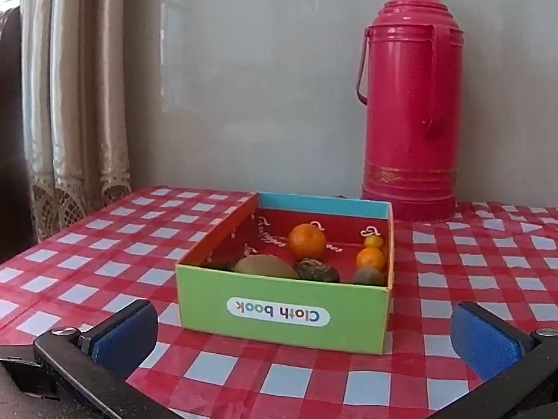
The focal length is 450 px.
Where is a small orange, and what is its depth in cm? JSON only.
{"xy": [307, 241], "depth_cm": 46.5}
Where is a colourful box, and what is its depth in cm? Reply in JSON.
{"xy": [330, 316], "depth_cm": 31.5}
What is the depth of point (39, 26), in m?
0.667
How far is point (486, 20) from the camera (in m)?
0.686
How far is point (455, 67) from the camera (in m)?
0.596
